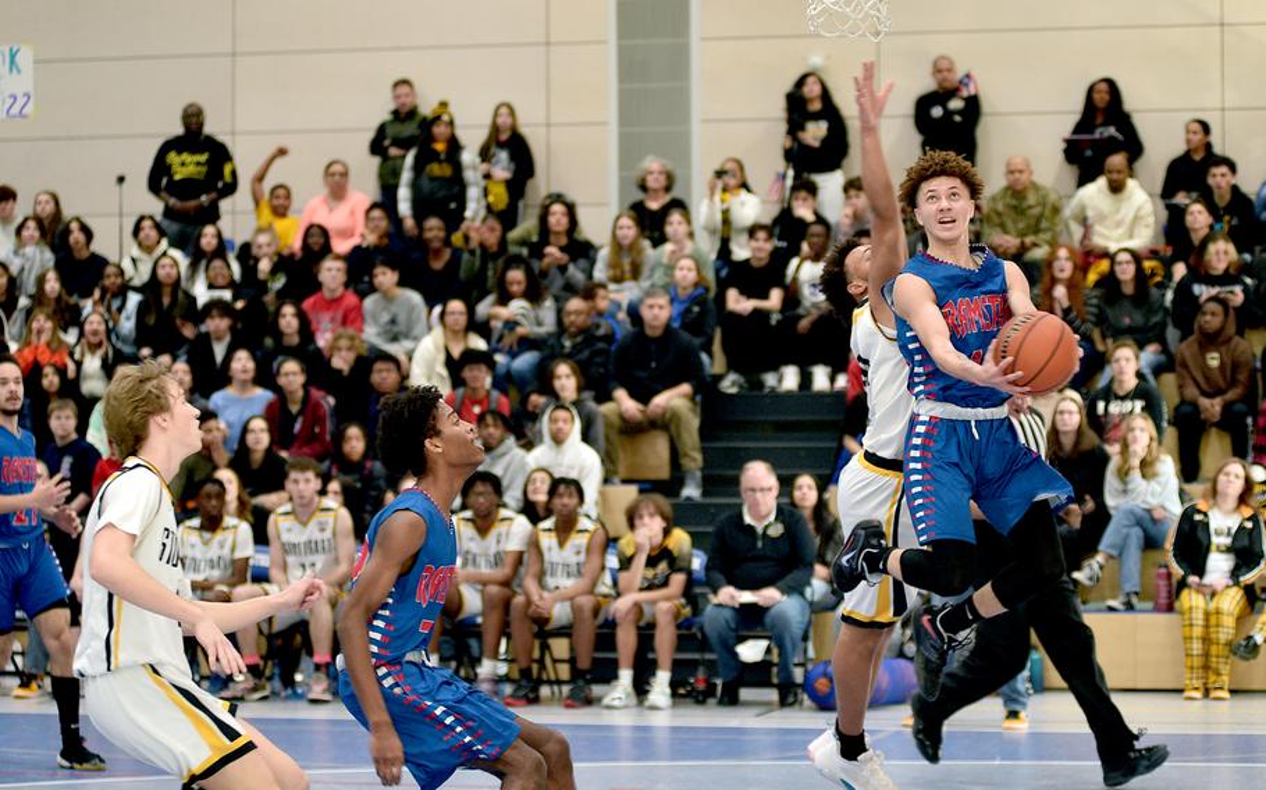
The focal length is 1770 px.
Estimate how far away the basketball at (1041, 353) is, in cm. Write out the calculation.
Endpoints: (990, 352), (1080, 352)
Real size ≈ 28.1 cm
Size in the image = 1080 - 990 = 90 px
Depth = focal length × real size / size in the image = 1770 × 28.1 / 90 = 552.6 cm
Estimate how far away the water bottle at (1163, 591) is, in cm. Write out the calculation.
Endpoints: (1166, 564), (1164, 612)
Real size ≈ 31.4 cm
Size in the image = √((1166 - 1164)² + (612 - 564)²) = 48 px
Depth = focal length × real size / size in the image = 1770 × 31.4 / 48 = 1157.9 cm
